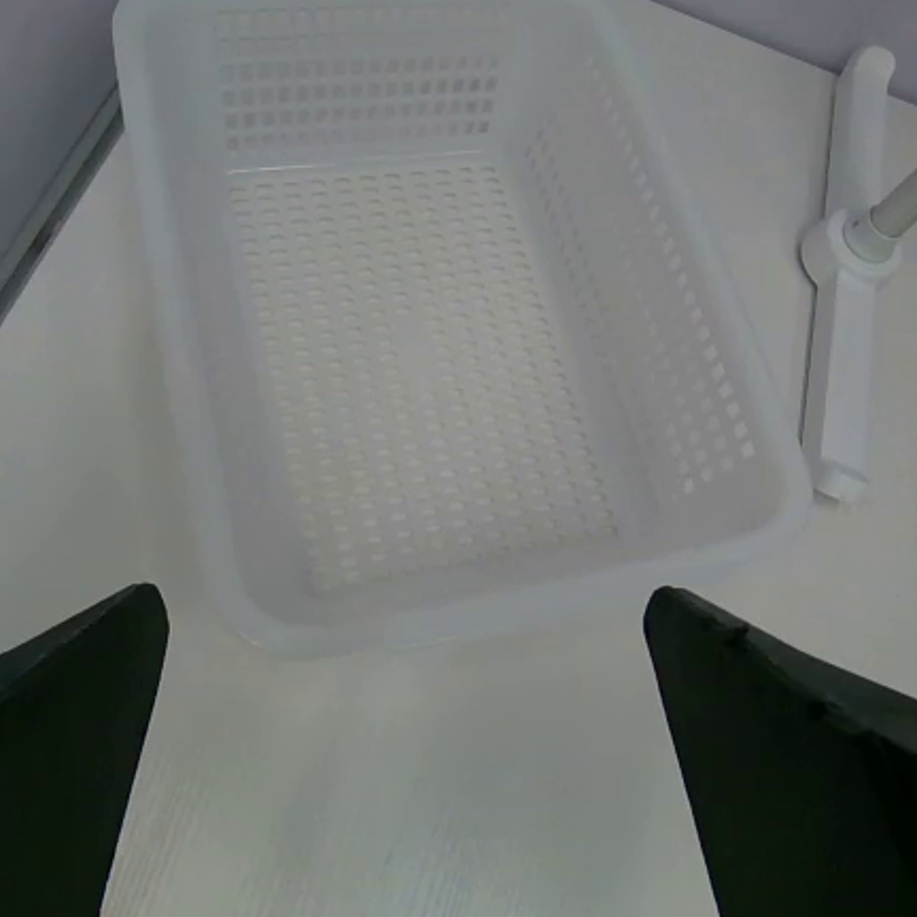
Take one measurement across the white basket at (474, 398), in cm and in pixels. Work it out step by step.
Physical size ≈ 25.9 cm
Opposite edges: (164, 336), (711, 246)
Size in pixels = √((711 − 164)² + (336 − 246)²) = 554 px
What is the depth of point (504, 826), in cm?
38.9
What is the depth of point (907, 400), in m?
0.519
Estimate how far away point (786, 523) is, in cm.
35.4
